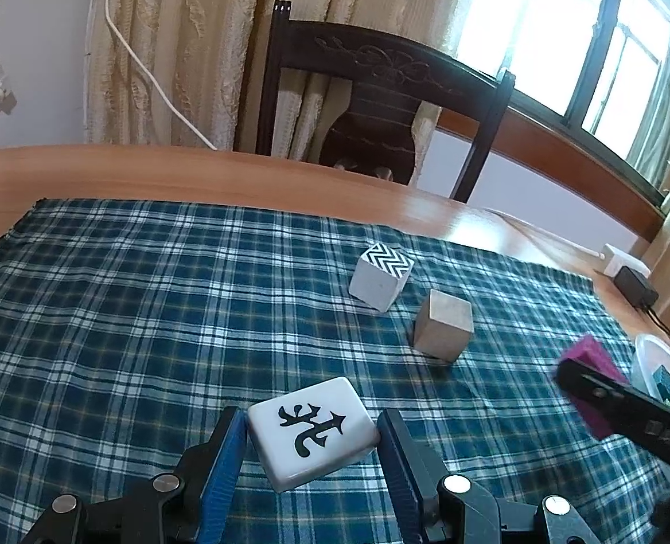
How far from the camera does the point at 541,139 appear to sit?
0.719 m

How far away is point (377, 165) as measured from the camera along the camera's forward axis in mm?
589

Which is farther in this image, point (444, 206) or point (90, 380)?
point (444, 206)

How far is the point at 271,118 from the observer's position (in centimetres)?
52.8

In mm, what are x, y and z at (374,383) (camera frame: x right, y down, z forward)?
(22, 60, 185)

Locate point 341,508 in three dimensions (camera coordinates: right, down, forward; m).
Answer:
(0.004, 0.099, 0.124)

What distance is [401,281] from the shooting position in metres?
0.225

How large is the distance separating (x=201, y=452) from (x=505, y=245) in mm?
424

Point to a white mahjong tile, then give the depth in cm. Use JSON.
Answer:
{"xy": [314, 439], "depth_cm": 10.1}

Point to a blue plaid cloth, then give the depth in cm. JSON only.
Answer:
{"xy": [109, 307], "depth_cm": 17.6}

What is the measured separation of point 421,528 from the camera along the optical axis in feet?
0.198

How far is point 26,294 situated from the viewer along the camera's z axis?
16.2 centimetres

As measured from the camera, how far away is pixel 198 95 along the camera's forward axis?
57.2 centimetres

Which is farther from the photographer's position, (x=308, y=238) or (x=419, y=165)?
(x=419, y=165)

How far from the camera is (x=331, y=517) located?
0.394 ft

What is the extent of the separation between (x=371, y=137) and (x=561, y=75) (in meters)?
0.685

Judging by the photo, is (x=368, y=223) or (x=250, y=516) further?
(x=368, y=223)

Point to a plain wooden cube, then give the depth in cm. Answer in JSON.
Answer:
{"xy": [444, 325], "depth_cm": 19.8}

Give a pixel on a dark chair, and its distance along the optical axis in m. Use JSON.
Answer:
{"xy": [365, 100], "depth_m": 0.526}

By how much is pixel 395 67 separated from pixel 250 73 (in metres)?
0.245

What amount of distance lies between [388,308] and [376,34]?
0.461 meters
